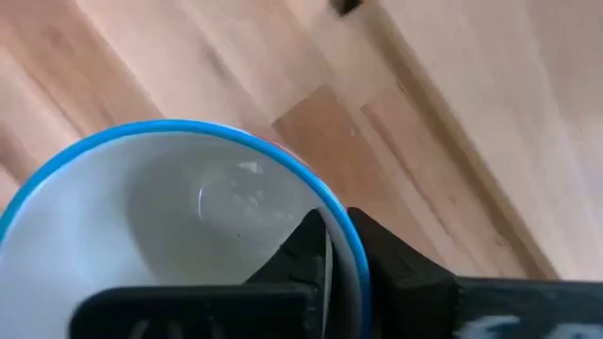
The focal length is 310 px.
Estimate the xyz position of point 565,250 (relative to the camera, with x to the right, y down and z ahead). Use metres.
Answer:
(0.113, 0.035, 0.132)

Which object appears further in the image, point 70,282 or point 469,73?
point 469,73

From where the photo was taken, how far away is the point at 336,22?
0.162 meters

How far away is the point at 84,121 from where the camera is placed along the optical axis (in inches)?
6.45

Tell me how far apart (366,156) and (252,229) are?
0.075 meters

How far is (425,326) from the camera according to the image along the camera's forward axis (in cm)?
4.7

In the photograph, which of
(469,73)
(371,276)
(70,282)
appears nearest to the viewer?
(371,276)

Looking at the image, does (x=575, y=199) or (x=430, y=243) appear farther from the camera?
(x=430, y=243)

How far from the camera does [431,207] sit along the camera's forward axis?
0.175 m

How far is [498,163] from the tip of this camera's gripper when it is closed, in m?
0.076

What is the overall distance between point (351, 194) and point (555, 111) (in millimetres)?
98

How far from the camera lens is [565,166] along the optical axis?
0.128 metres

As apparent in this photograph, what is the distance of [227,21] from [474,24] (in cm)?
11.7

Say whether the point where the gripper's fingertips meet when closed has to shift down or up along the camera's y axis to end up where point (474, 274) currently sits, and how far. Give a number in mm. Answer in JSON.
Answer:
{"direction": "down", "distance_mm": 43}

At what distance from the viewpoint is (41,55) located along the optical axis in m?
0.160

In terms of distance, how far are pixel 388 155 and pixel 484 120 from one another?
0.055 m

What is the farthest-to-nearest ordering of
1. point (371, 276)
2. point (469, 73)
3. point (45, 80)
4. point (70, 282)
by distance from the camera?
point (45, 80) > point (469, 73) > point (70, 282) > point (371, 276)

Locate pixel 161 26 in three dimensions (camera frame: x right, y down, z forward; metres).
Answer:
(-0.076, -0.076, 0.160)

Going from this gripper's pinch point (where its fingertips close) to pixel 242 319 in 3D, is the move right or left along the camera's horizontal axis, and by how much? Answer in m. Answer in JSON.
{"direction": "left", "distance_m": 0.018}

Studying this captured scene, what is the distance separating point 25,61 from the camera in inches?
6.29

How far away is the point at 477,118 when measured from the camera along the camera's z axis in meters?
0.125

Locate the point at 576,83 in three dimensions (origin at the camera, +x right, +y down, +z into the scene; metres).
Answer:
(0.110, -0.036, 0.123)

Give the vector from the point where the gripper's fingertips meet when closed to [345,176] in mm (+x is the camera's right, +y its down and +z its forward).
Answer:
(11, -15, 62)

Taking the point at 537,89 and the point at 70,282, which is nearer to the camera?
the point at 70,282

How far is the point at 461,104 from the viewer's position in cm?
12.4

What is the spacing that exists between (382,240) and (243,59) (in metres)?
0.126

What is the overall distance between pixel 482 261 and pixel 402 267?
0.145 meters
